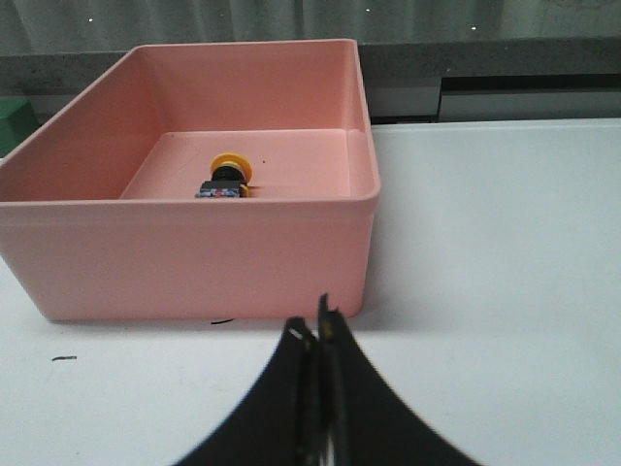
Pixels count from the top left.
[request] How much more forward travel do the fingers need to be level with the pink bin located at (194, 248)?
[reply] Approx. 16.1 cm
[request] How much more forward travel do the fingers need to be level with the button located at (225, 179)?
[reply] Approx. 31.0 cm
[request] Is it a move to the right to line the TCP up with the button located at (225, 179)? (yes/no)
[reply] No
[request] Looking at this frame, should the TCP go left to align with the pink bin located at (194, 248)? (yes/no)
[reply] Yes
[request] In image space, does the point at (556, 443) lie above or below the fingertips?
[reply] Below
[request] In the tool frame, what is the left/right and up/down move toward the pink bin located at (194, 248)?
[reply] Left: 7.1 cm, then down: 4.3 cm
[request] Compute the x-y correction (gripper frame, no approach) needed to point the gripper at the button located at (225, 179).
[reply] Left: 7.8 cm, then down: 4.2 cm
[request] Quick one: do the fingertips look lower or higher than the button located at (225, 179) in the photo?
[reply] Lower
